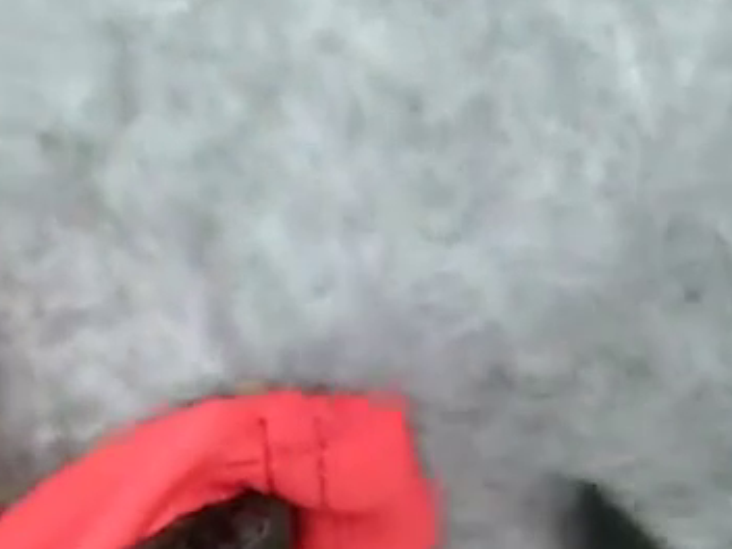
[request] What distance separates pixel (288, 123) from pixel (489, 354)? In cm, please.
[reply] 3.4 cm
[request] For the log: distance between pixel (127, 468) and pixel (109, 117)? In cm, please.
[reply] 3.9 cm
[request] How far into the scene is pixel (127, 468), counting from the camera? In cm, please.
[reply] 10.5 cm
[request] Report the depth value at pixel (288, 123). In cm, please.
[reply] 9.8 cm
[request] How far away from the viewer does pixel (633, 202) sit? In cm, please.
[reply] 10.2 cm
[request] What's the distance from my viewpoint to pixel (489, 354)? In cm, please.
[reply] 10.6 cm
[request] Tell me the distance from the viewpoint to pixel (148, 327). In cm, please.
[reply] 10.4 cm
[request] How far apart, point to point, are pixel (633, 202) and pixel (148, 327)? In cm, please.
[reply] 5.4 cm
